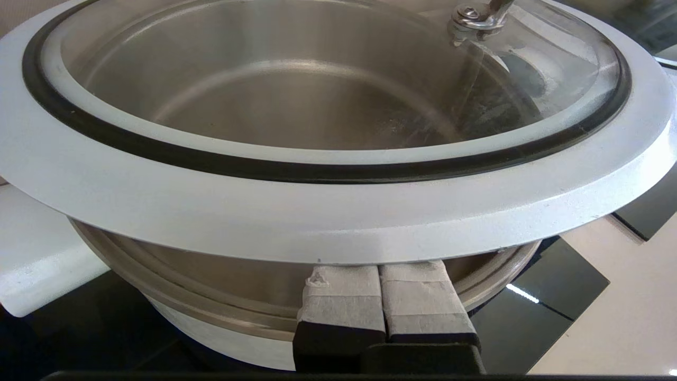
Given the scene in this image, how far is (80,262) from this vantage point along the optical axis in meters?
0.17

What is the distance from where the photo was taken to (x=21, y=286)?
0.16 m

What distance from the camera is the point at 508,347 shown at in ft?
0.88

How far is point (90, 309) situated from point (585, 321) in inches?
15.09

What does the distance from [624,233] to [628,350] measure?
12.9cm

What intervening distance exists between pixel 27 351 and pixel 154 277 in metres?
0.17

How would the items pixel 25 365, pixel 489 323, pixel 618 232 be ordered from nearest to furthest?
pixel 25 365
pixel 489 323
pixel 618 232

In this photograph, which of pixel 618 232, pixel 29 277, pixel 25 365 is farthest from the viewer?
pixel 618 232

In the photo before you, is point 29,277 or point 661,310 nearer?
point 29,277

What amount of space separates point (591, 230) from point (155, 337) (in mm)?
402

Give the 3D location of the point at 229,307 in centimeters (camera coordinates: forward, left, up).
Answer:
(12.5, 4.0, -4.1)

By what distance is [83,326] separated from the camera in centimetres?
22.9

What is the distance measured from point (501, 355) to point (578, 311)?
89 mm

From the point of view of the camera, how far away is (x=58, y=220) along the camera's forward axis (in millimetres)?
172

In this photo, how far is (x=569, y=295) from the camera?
30.2cm

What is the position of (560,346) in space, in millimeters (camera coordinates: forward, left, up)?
(274, -177, -121)

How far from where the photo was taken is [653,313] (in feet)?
0.99

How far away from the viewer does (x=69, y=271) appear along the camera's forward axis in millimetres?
167

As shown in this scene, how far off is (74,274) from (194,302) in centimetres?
8.8

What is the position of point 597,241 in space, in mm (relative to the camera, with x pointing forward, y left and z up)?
(343, -259, -46)

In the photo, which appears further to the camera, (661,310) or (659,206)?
(659,206)

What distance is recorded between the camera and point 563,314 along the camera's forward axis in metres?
0.29

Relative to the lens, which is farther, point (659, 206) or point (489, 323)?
point (659, 206)
